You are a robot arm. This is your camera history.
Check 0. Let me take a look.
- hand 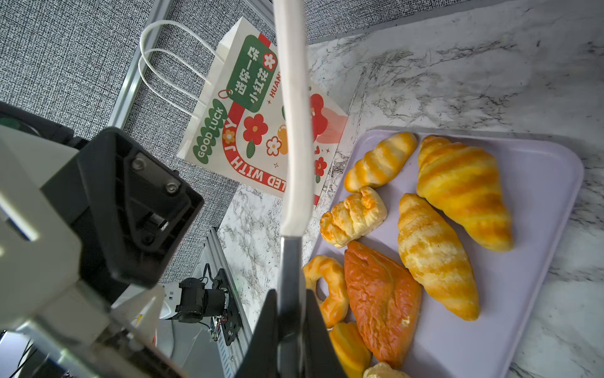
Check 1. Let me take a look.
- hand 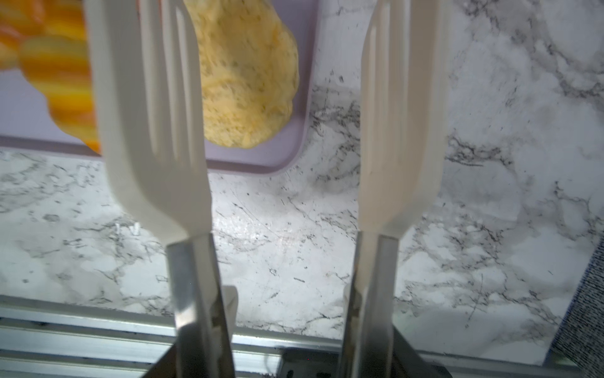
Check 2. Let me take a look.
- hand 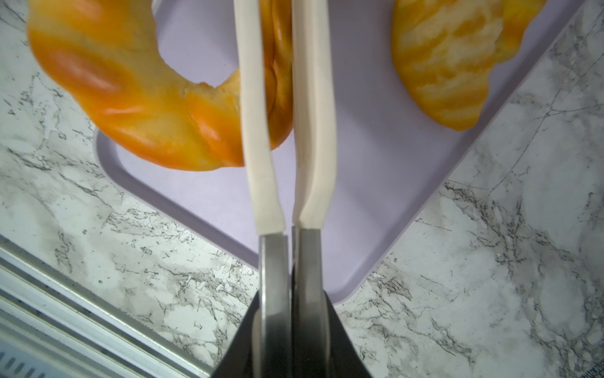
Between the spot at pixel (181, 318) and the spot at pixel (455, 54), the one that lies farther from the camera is the spot at pixel (181, 318).
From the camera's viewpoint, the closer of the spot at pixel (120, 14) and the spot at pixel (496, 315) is the spot at pixel (120, 14).
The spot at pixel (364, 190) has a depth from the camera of 20.4 centimeters.
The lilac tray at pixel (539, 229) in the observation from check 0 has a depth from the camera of 21.0 centimeters.
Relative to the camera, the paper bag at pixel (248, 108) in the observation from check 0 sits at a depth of 33.1 centimeters.
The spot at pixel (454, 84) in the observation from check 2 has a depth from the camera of 15.5 centimeters.
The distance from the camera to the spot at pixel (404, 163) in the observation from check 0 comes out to 33.1 centimeters.
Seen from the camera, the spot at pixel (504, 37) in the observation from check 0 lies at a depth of 28.6 centimeters.
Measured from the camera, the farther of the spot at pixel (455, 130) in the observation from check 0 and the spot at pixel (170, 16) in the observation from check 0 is the spot at pixel (170, 16) in the observation from check 0.
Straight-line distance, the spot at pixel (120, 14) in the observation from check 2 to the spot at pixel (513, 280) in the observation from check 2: 40.2 centimeters.
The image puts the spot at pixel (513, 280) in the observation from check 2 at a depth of 24.9 centimeters.
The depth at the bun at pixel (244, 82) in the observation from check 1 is 12.0 centimeters.
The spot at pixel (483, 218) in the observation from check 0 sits 22.0 centimeters from the camera.
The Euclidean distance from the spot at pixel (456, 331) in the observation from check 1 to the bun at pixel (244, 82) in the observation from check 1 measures 32.3 centimeters.
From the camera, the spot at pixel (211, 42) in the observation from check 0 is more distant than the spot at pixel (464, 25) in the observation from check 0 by 32.0 centimeters.
